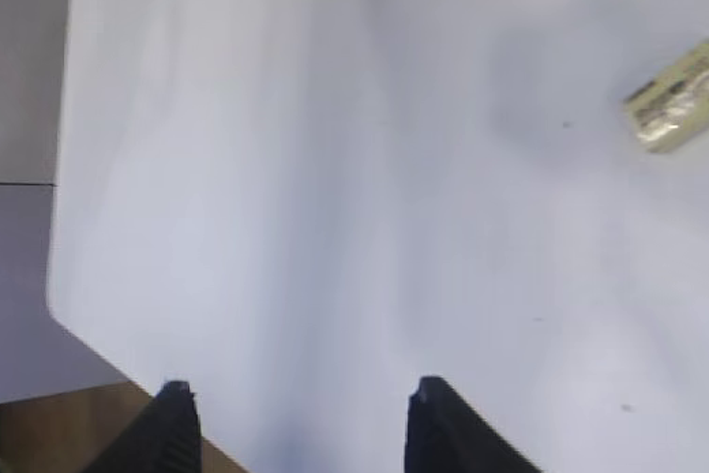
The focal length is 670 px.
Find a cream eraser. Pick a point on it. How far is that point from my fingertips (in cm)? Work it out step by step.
Where the fingertips would meet: at (297, 398), depth ≈ 12.1 cm
Cream eraser: at (682, 97), depth ≈ 21.6 cm
Ahead = object depth - fingertip depth = 21.6 - 12.1 = 9.5 cm
Right of the fingertips ≈ 12.3 cm
Down from the fingertips ≈ -7.7 cm
Straight-line distance = √(ahead² + right² + down²) = √(9.5² + 12.3² + (-7.7)²) = 17.3 cm
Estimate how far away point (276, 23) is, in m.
0.39
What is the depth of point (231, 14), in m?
0.43
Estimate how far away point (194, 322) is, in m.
0.47
